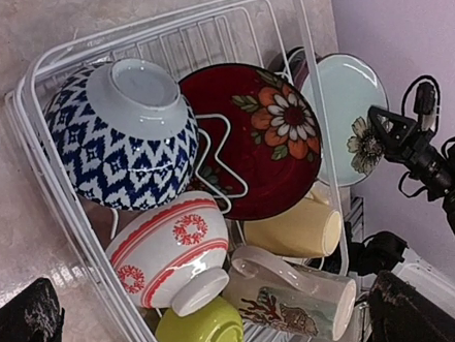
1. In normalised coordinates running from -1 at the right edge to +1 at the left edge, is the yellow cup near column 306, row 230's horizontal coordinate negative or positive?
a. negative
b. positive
a
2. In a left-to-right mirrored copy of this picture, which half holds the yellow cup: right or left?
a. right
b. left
b
